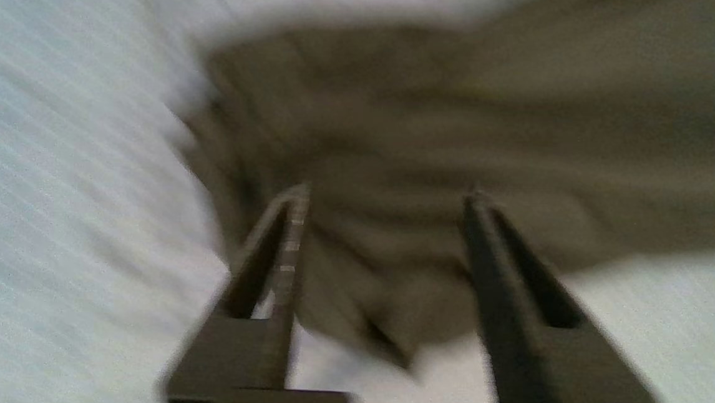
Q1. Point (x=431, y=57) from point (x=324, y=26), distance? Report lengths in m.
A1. 0.05 m

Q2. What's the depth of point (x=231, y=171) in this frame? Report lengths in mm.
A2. 179 mm

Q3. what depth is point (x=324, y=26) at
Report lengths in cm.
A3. 18 cm

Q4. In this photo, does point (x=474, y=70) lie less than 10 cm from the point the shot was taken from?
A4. no

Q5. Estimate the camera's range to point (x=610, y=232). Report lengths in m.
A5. 0.22 m

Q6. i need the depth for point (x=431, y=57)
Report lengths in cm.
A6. 19 cm

